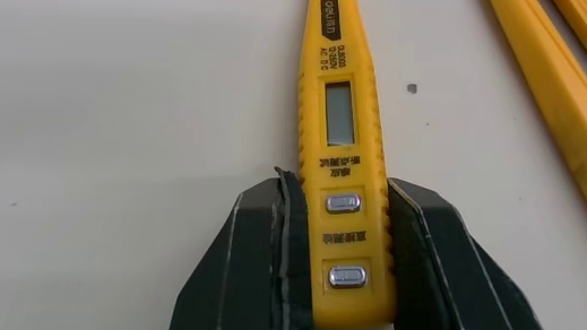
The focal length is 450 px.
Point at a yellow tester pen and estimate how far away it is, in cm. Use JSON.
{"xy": [341, 135], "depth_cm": 10.0}
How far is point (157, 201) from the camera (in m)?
0.10
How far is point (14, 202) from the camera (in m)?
0.10
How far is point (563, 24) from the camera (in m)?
0.14
